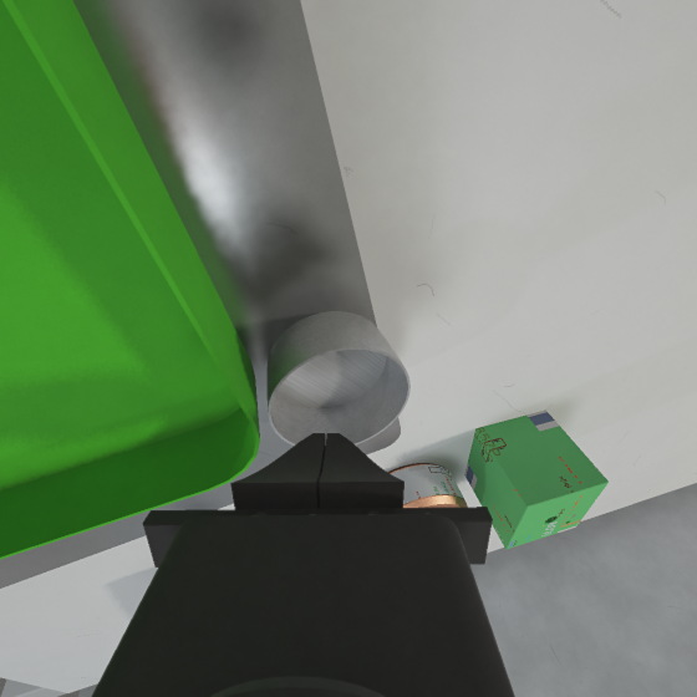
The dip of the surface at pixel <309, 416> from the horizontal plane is 85°.
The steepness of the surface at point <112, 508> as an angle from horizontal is 90°.
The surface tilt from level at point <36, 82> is 0°.
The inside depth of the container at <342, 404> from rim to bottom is 27mm.
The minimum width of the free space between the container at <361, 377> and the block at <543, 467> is 110mm.
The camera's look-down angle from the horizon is 49°.
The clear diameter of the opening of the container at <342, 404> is 67mm.
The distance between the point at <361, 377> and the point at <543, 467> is 148mm.
